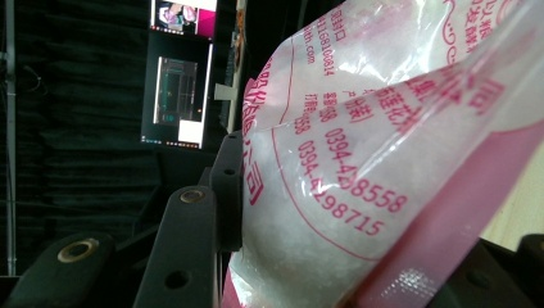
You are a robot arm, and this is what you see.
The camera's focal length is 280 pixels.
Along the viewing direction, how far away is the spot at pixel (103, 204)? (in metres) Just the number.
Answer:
2.03
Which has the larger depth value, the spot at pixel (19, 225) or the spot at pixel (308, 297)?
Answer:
spot at pixel (19, 225)
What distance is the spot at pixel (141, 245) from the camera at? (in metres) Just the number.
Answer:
0.07
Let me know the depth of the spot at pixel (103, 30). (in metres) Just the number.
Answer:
1.83
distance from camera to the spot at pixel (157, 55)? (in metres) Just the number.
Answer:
1.65
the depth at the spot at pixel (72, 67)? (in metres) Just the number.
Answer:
1.86
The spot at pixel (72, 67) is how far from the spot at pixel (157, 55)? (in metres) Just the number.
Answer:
0.69
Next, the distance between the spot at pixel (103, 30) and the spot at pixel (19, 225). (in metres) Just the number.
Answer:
1.51
